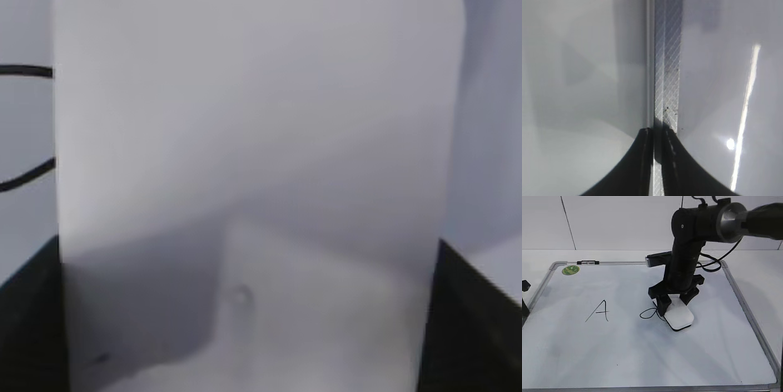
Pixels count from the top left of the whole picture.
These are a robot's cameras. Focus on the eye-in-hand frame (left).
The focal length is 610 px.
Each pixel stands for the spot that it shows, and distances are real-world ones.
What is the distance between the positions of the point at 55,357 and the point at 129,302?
14mm

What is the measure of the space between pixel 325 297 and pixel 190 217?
26 millimetres

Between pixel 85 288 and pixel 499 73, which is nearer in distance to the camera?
pixel 85 288

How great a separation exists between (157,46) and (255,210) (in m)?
0.030

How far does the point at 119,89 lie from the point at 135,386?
51 millimetres

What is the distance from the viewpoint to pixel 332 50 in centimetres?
9.0

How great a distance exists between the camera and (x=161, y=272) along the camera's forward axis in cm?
10.1

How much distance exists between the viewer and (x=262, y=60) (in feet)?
0.298

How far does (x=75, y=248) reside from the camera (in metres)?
0.101

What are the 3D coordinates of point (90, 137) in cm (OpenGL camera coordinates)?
(-2.6, 0.9, -9.4)

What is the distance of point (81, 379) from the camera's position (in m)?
0.109

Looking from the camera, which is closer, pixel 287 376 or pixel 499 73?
pixel 287 376

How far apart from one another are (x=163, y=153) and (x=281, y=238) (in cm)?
2.3

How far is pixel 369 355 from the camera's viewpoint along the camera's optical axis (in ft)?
0.349

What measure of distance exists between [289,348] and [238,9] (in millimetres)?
56

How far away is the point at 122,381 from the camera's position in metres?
0.108

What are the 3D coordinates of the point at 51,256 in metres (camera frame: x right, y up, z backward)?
(-0.035, -0.010, -0.103)

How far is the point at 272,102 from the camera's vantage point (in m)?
0.093

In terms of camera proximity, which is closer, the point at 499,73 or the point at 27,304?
the point at 27,304

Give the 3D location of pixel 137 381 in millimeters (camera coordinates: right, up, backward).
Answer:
(-21, -31, -108)

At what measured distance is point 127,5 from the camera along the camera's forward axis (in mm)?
88
